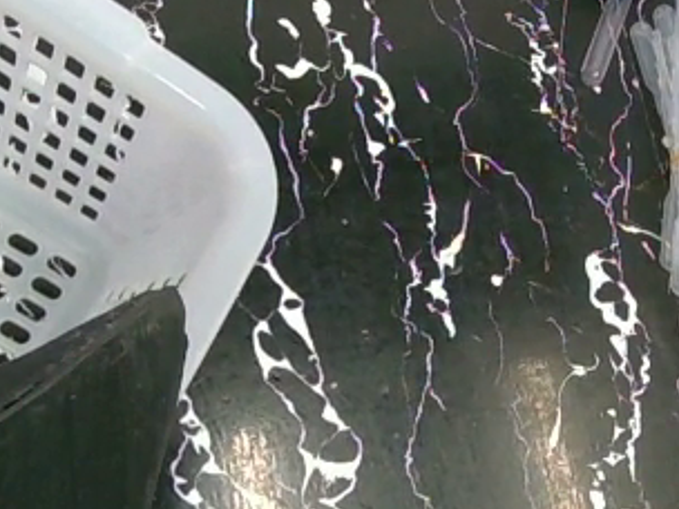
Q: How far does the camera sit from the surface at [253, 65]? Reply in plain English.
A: Relative to the camera, the surface at [253, 65] sits at a depth of 38.9 centimetres.
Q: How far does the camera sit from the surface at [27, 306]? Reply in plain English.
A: Relative to the camera, the surface at [27, 306] sits at a depth of 33.6 centimetres.
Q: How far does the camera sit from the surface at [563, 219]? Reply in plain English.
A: Relative to the camera, the surface at [563, 219] sits at a depth of 42.0 centimetres.
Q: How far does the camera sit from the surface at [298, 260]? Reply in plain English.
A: Relative to the camera, the surface at [298, 260] sits at a depth of 37.4 centimetres.
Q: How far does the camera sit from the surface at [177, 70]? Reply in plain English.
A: Relative to the camera, the surface at [177, 70] sits at a depth of 26.4 centimetres.
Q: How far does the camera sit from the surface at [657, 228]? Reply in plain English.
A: Relative to the camera, the surface at [657, 228] sits at a depth of 43.6 centimetres.
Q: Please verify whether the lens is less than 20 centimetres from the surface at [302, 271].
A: nope
